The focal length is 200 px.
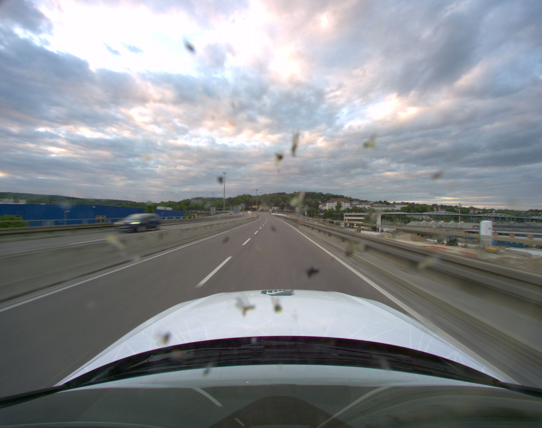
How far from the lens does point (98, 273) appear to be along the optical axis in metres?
5.56

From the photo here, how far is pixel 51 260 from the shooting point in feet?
17.0

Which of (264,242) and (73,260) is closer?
(73,260)

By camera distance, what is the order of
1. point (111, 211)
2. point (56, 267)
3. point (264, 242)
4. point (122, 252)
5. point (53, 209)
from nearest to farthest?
1. point (56, 267)
2. point (122, 252)
3. point (264, 242)
4. point (53, 209)
5. point (111, 211)

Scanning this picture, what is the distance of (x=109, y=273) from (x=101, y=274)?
0.52 feet

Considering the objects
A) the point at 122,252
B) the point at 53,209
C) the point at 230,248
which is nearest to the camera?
the point at 122,252

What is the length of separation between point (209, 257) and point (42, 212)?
3043 inches

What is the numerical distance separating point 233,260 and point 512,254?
272 ft

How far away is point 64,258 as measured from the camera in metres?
5.48

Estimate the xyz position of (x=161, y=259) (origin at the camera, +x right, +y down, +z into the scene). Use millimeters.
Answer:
(-3986, 1629, 7121)

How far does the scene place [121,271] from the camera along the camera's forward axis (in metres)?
5.64

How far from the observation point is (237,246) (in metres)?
9.95

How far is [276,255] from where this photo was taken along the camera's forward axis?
7.61 metres

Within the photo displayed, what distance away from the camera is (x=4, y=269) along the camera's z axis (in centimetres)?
427

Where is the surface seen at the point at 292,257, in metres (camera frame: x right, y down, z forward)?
(0.63, 1.55, 7.10)

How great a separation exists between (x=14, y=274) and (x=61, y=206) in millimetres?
73814

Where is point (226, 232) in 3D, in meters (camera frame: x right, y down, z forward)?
(-4.43, 1.76, 18.65)

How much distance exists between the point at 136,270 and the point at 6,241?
11.6m

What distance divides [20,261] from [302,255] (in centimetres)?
734

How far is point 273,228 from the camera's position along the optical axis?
73.6 ft

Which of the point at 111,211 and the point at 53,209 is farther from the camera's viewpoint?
the point at 111,211

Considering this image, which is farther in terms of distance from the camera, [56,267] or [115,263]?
[115,263]

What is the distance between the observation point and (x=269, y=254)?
7.75 metres
